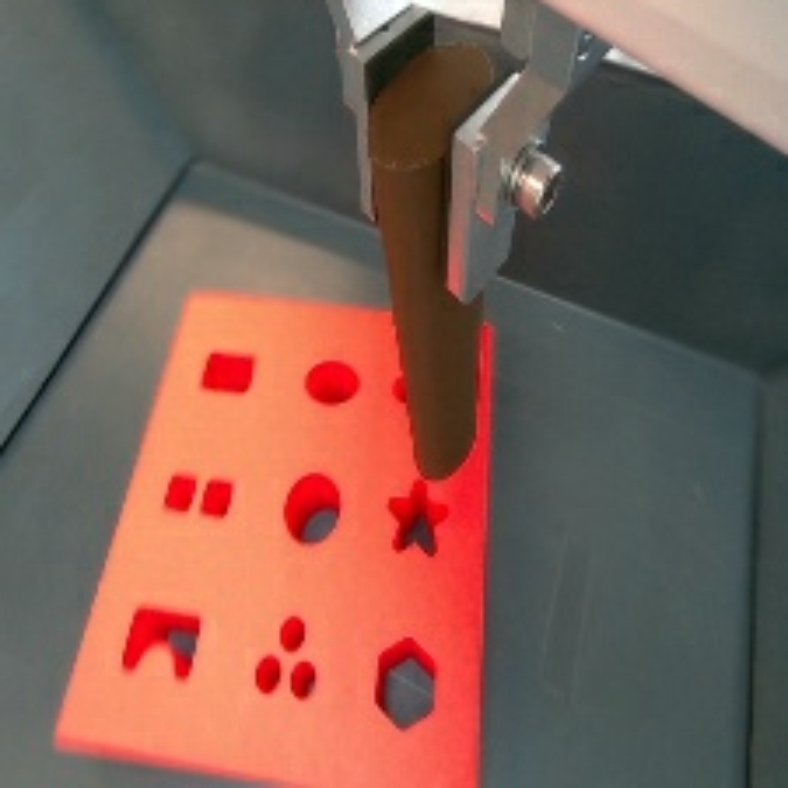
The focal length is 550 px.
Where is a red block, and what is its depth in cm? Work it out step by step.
Location: (281, 576)
Edges: (120, 519), (481, 567)
Size in pixels = √((481 - 120)² + (567 - 519)²) = 364 px
Real size ≈ 22.6 cm
Distance from the camera = focal length × real size / size in pixels = 550 × 22.6 / 364 = 34.1 cm
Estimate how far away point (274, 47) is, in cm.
44.9
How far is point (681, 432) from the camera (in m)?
0.411
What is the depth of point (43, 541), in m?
0.389
